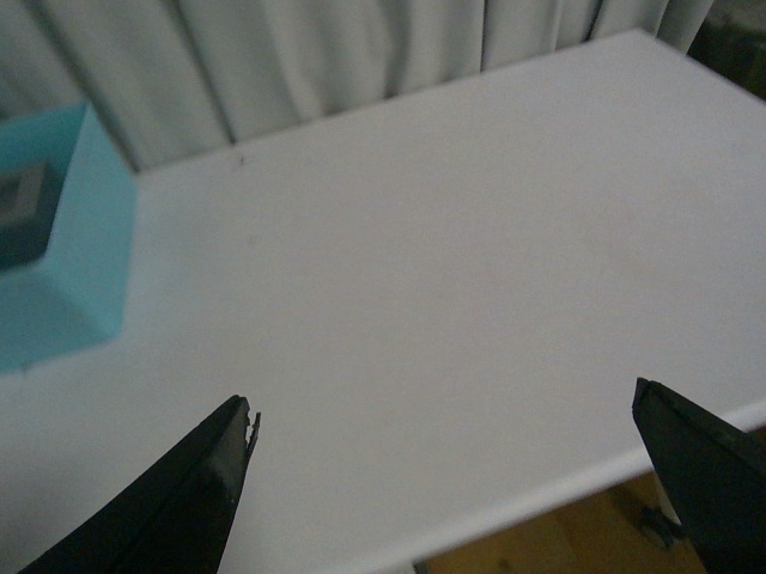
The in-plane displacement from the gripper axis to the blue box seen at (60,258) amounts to 24.1 centimetres left and 7.9 centimetres down.
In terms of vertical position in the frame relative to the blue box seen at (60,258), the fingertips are further down.
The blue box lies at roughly 33.9 centimetres from the camera.
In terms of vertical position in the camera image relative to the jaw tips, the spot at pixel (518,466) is further down.
